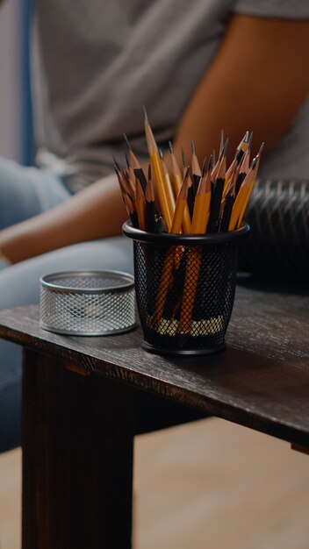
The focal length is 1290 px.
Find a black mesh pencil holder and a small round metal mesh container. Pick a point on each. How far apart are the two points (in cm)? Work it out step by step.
Black mesh pencil holder: at (184, 288), depth ≈ 101.2 cm
Small round metal mesh container: at (87, 303), depth ≈ 106.1 cm
Difference across the image ≈ 8.0 cm
Depth difference = 106.1 - 101.2 = 4.9 cm
Distance = sqrt(difference across the image^2 + depth difference^2) = sqrt(8.0^2 + 4.9^2) = 9.4 cm
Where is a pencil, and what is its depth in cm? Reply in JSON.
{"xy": [158, 174], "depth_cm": 103.3}
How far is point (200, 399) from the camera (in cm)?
92.6
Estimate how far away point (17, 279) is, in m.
1.328
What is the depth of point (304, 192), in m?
1.271
